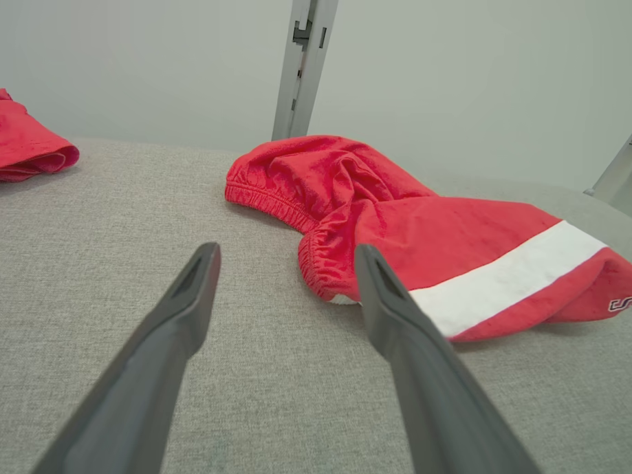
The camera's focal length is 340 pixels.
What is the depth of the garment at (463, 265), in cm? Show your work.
Actual size ≈ 30.5 cm
Endpoints: (226, 178), (607, 318)
Size in pixels = √((607 − 226)² + (318 − 178)²) = 406 px
Depth = focal length × actual size ÷ size in pixels = 340 × 30.5 ÷ 406 = 25.5 cm
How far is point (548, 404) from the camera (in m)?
0.20
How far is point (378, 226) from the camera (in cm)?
25.0
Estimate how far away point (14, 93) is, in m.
0.58
